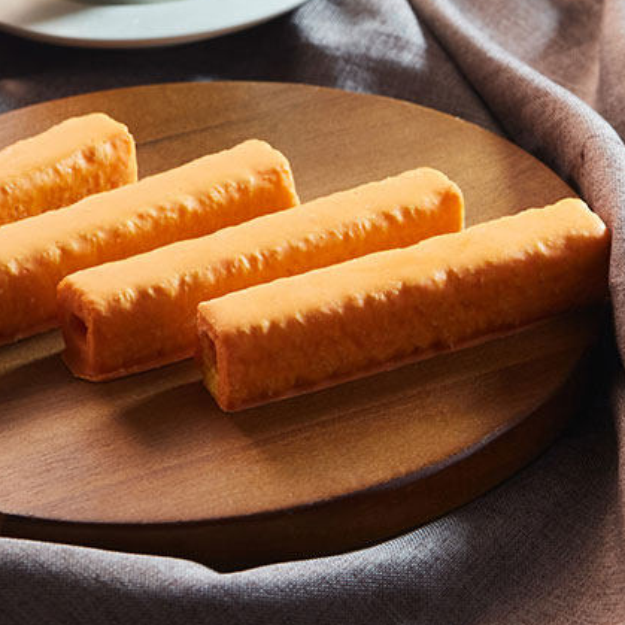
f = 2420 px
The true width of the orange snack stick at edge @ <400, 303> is 3 cm.
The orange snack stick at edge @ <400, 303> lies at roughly 58 cm from the camera.
